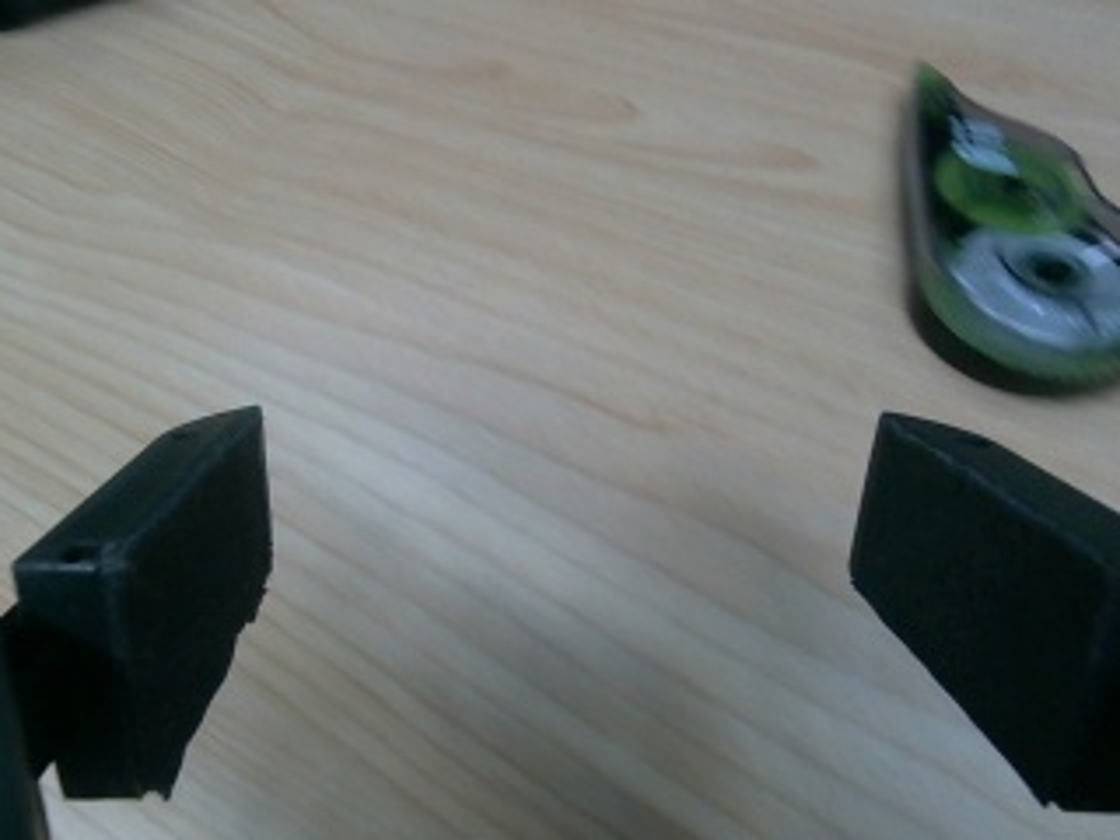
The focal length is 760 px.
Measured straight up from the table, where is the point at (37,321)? 0 millimetres
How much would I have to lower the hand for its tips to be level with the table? 33 millimetres
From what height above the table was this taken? 131 millimetres
